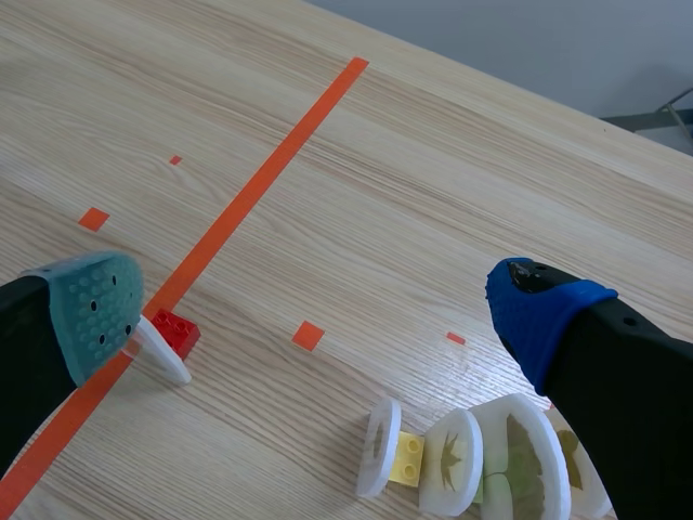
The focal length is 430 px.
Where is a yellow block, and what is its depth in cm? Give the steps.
Pixel: (405, 471)
Edge pixels: (403, 483), (413, 435)
Apparent span = √((413 - 403)² + (483 - 435)²) = 49 px
Physical span ≈ 3.3 cm
Depth = focal length · physical span / apparent span = 430 · 3.3 / 49 = 29.0 cm
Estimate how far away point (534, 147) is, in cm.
46.5
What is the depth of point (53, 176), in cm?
38.5
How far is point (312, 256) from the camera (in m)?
0.374
